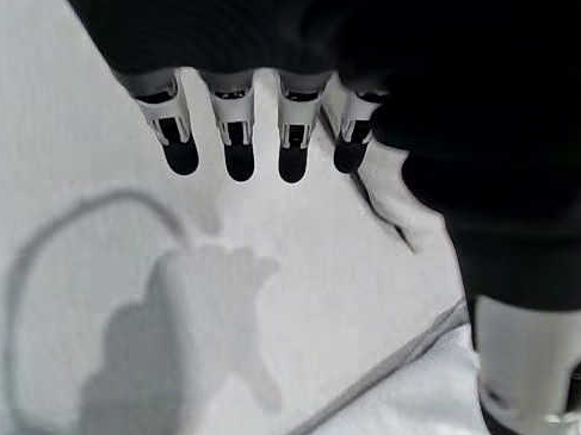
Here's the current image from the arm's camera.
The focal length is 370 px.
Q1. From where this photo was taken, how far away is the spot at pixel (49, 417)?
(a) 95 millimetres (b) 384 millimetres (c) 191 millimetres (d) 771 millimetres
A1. c

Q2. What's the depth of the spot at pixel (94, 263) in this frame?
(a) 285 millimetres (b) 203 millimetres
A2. b

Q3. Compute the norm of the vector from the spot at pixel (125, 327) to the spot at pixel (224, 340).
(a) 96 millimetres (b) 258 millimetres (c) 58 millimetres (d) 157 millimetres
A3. c

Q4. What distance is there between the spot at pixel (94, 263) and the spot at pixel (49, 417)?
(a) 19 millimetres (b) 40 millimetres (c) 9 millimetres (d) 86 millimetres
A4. d

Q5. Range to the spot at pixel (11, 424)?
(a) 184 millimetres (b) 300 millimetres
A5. a

